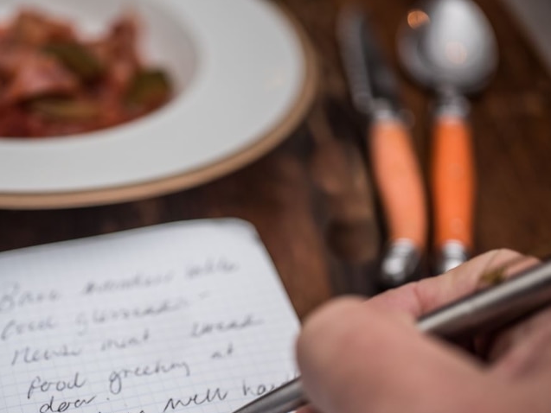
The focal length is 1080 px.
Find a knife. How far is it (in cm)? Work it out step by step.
Location: (385, 148)
Opposite edges: (354, 8), (413, 275)
Size in pixels = √((413 − 354)² + (275 − 8)²) = 273 px
Real size ≈ 14.6 cm
Depth = focal length × real size / size in pixels = 1080 × 14.6 / 273 = 57.8 cm
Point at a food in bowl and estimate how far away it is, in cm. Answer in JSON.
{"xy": [21, 79], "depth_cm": 60.6}
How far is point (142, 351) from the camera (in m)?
0.47
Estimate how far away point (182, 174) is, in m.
0.52
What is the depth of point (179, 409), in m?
0.44
